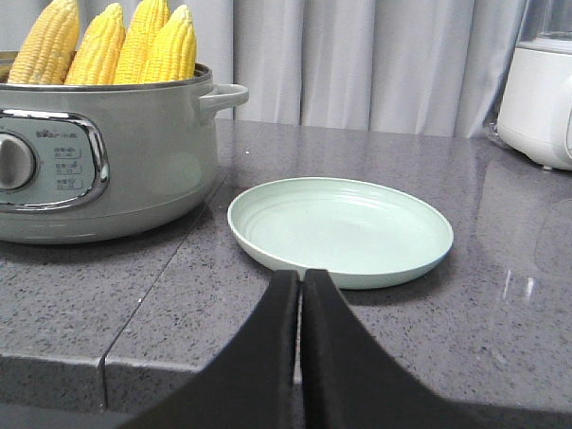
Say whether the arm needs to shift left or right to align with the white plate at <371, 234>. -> Right.
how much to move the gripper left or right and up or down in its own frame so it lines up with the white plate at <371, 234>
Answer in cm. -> 6.7 centimetres right; 12.5 centimetres down.
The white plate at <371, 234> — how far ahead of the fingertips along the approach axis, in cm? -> 28.5 centimetres.
